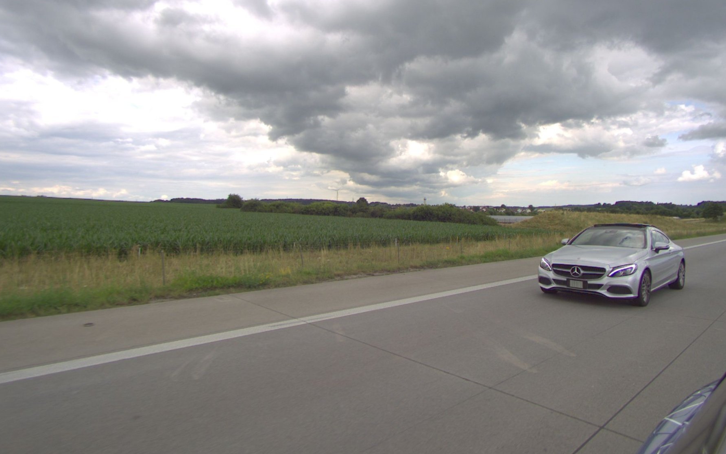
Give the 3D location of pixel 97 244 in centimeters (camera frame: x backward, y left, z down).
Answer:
(-1963, 1311, 82)

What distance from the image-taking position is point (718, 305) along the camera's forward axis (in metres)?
7.25

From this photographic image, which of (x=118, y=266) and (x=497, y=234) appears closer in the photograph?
(x=118, y=266)

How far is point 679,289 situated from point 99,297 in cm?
1158

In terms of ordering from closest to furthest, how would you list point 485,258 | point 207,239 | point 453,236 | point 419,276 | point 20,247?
point 419,276, point 485,258, point 20,247, point 207,239, point 453,236

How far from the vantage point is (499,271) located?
11.8 meters

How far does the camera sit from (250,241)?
25.0 metres

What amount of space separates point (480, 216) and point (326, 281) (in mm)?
70135

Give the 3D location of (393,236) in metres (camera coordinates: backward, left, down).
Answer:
(-33.52, -2.54, 0.79)

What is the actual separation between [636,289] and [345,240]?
23747mm

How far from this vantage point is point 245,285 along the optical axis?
8755 millimetres

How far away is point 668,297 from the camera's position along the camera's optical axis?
311 inches

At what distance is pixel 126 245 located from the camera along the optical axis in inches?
815

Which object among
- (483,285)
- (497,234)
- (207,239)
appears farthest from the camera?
(497,234)

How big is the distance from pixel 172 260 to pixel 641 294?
18869mm

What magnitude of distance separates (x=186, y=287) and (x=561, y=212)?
73.9 m

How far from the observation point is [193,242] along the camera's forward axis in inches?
901

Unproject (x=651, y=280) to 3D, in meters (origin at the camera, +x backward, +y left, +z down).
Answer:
(-7.20, -5.03, 0.91)

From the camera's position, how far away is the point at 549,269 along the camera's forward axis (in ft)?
26.9

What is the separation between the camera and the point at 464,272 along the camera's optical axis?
1144cm

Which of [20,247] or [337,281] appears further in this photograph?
[20,247]

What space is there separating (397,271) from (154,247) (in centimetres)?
1686

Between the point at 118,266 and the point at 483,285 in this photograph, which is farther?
the point at 118,266
